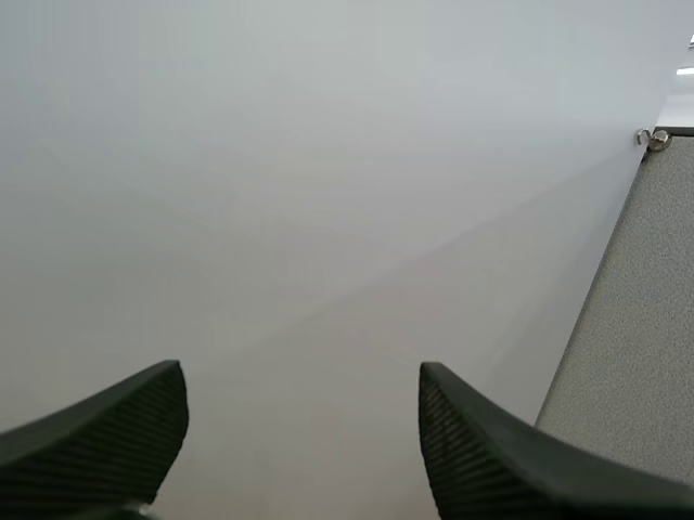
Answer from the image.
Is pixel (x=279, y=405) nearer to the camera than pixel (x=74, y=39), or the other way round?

pixel (x=74, y=39)

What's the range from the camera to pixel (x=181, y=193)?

36 centimetres

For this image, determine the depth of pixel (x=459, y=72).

39 centimetres

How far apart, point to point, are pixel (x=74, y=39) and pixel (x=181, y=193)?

14 centimetres

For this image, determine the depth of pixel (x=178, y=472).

44 centimetres

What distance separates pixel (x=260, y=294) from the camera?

40 centimetres

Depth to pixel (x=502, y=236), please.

45 centimetres

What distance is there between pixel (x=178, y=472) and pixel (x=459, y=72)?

49 centimetres

